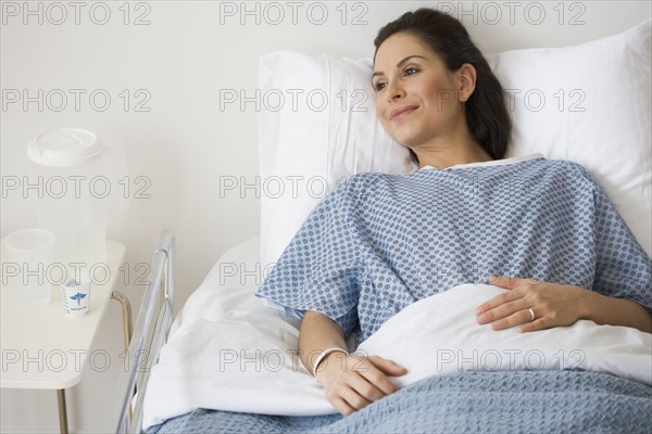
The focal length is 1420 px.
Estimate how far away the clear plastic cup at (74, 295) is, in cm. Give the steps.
Opposite edges: (75, 279), (75, 316)
Actual span ~ 5.7 cm
Span in the image = 316 - 279 = 37 px
Depth = focal length * actual span / span in the image = 1420 * 5.7 / 37 = 218.8 cm
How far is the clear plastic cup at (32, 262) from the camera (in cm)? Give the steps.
Opposite edges: (28, 228), (29, 304)
Actual span ~ 11.8 cm
Span in the image = sqrt((29 - 28)**2 + (304 - 228)**2) = 76 px
Depth = focal length * actual span / span in the image = 1420 * 11.8 / 76 = 220.5 cm
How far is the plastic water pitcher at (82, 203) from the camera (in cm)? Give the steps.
Opposite edges: (75, 127), (93, 279)
Actual span ~ 24.9 cm
Span in the image = sqrt((93 - 75)**2 + (279 - 127)**2) = 153 px
Depth = focal length * actual span / span in the image = 1420 * 24.9 / 153 = 231.1 cm
